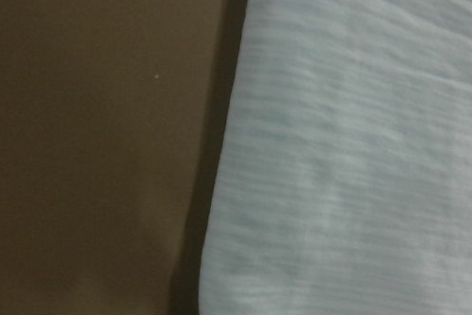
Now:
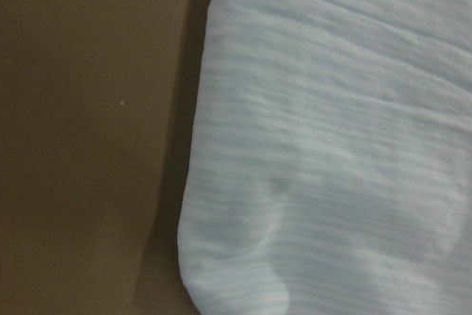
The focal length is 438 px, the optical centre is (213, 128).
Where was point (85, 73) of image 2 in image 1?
[116, 39]
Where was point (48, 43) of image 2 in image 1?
[77, 5]
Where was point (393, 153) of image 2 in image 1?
[449, 136]
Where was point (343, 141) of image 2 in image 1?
[396, 121]
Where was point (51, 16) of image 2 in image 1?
out of view
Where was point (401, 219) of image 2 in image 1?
[455, 208]
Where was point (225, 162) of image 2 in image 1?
[268, 141]
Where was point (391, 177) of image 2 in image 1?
[446, 162]
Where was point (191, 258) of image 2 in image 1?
[230, 245]
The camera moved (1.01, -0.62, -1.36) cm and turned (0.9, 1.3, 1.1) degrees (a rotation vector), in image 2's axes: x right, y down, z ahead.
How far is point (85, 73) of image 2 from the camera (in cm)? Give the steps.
Match in image 1: (116, 39)
Lens distortion: small
Corrected for the turn = (116, 39) rotated by (-0.9, -1.3, -1.1) degrees = (104, 48)
Parallax in y = 48 − 73 = -25 px
Pixels from centre = 48 − 128 = -80 px
Depth = (focal length × move down − pixels from centre × move ahead) / parallax = (438 × (-0.62) − (-80) × (-1.36)) / (-25) = (-271.56 − 108.8) / (-25) = -380.36 / (-25) = 15.2 cm
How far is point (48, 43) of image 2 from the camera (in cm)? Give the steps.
Match in image 1: (77, 5)
Lens distortion: small
Corrected for the turn = (77, 5) rotated by (-0.9, -1.3, -1.1) degrees = (64, 14)
Parallax in y = 14 − 43 = -29 px
Pixels from centre = 14 − 128 = -114 px
Depth = (focal length × move down − pixels from centre × move ahead) / parallax = (438 × (-0.62) − (-114) × (-1.36)) / (-29) = (-271.56 − 155.04) / (-29) = -426.6 / (-29) = 14.7 cm
